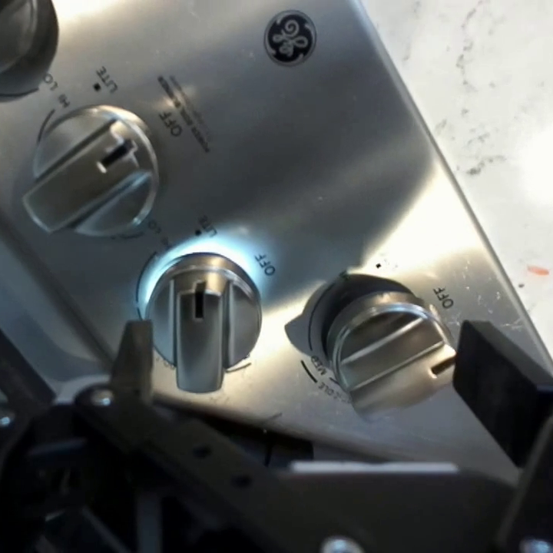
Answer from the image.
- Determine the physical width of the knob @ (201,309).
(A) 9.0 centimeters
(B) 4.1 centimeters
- B
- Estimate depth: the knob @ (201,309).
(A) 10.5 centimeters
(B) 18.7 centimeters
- B
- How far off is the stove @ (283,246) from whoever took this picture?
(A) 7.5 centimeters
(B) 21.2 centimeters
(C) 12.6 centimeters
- B
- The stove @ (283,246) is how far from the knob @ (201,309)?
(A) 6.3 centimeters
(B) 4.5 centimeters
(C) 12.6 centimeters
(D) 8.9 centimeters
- B
